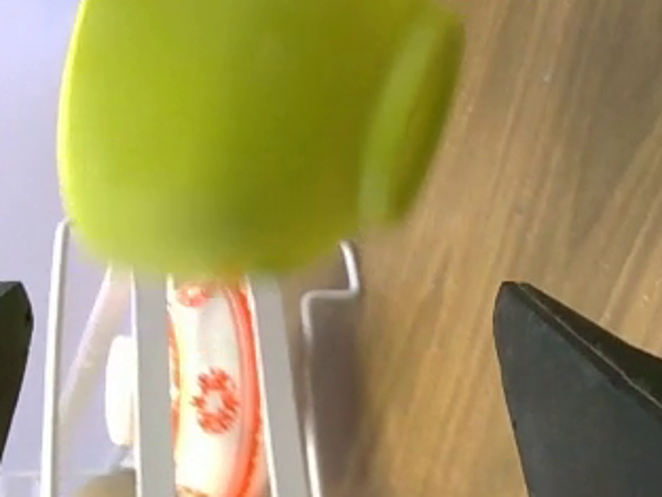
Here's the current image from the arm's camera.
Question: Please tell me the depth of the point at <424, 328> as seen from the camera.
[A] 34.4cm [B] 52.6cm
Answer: A

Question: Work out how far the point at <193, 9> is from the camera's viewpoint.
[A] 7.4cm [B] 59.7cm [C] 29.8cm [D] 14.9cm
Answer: D

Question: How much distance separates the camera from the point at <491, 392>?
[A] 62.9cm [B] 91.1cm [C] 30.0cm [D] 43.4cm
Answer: C

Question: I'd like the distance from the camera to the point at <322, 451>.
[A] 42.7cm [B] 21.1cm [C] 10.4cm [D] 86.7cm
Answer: A

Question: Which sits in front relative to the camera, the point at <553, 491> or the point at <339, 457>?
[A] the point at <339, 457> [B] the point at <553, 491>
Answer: B

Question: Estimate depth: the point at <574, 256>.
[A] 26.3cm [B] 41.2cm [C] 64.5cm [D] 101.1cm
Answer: A

